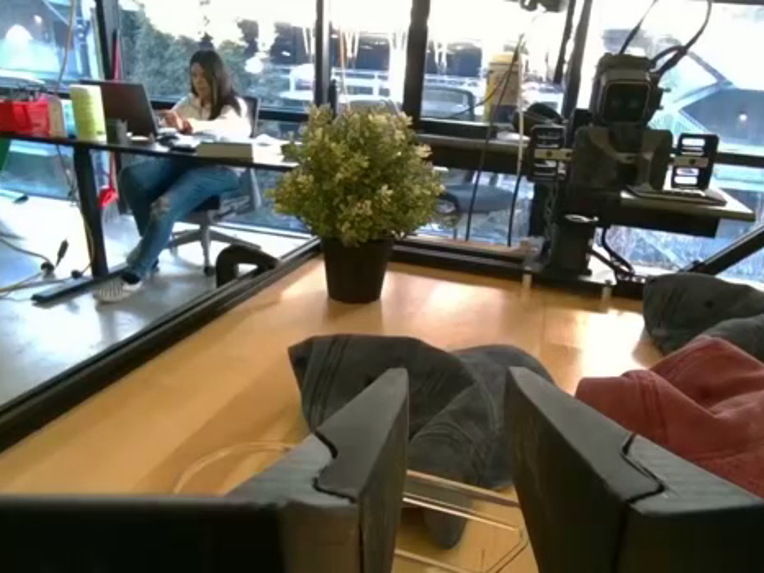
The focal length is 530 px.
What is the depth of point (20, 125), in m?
2.200
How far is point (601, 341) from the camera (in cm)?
58.9
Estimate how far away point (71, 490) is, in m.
0.316
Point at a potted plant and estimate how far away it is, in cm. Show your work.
Position in the image: (360, 182)
Opposite edges: (284, 152), (407, 233)
Size in the image = sqrt((407 - 284)**2 + (233 - 152)**2) = 147 px
Physical size ~ 15.9 cm
Distance = focal length * physical size / size in the image = 530 * 15.9 / 147 = 57.3 cm
